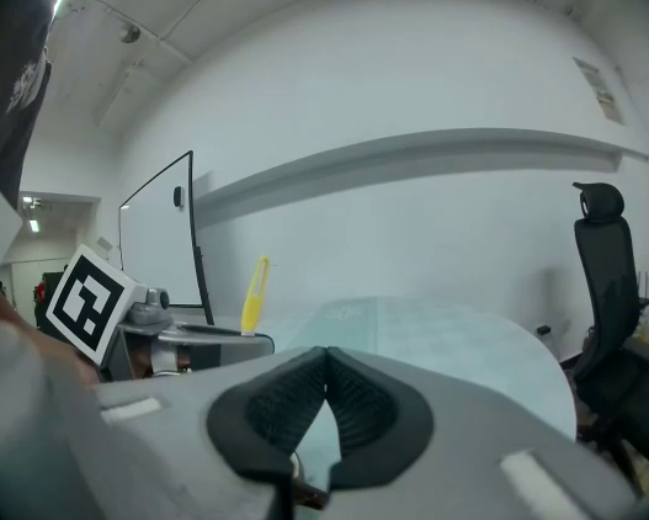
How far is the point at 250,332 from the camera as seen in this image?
17.3 centimetres

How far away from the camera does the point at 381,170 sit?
0.900 m

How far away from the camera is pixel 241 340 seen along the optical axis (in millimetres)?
155

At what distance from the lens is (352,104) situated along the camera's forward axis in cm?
74.7

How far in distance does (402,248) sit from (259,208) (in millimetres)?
881

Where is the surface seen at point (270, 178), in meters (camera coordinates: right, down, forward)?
(-0.320, -0.480, 1.011)

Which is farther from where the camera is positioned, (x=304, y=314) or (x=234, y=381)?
(x=304, y=314)

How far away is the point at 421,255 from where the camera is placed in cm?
88.4

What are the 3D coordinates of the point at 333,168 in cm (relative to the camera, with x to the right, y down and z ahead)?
(4.7, -51.3, 96.6)

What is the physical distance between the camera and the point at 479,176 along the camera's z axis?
75.4 centimetres

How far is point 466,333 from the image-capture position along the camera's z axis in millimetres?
435

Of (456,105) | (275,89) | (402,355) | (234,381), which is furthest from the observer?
(275,89)

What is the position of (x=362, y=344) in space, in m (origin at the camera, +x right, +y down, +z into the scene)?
(0.111, 0.249, 0.515)

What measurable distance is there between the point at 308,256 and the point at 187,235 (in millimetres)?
713

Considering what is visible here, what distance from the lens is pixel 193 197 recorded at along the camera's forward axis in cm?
107.4

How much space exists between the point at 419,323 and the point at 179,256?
1279 mm

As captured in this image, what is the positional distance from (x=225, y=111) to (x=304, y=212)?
919 mm

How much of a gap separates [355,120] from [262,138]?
20.19 inches

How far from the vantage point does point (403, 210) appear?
2.919 feet

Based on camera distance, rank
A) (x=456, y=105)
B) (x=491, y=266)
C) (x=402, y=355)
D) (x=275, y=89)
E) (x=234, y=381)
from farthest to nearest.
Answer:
(x=275, y=89) → (x=491, y=266) → (x=456, y=105) → (x=402, y=355) → (x=234, y=381)

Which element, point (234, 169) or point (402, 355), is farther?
point (234, 169)

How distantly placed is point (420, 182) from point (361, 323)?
75.3 cm

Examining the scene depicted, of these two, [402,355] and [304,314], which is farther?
[304,314]
